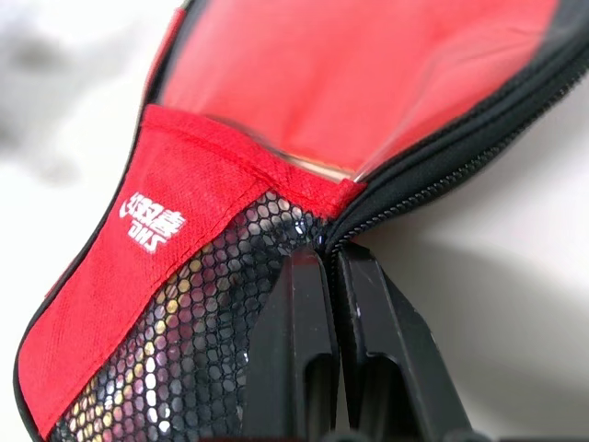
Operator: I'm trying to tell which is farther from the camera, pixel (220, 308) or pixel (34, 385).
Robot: The farther one is pixel (34, 385).
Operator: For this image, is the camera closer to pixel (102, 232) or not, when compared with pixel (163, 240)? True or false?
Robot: false
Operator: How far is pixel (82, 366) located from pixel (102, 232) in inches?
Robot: They're about 1.8 in apart.
